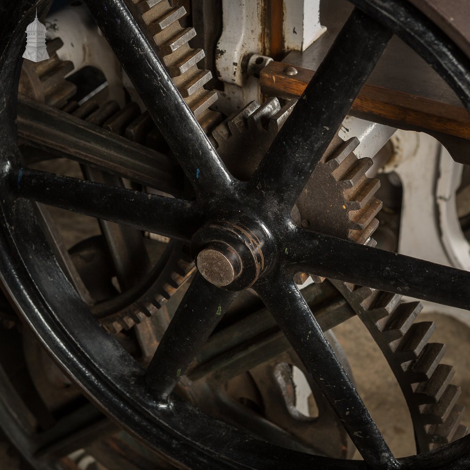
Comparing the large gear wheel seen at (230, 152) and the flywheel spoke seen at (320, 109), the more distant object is the large gear wheel.
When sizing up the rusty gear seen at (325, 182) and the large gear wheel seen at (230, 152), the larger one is the large gear wheel.
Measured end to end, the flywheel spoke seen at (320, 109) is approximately 16.9 cm.
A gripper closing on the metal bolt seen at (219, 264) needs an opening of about 4.1 cm.
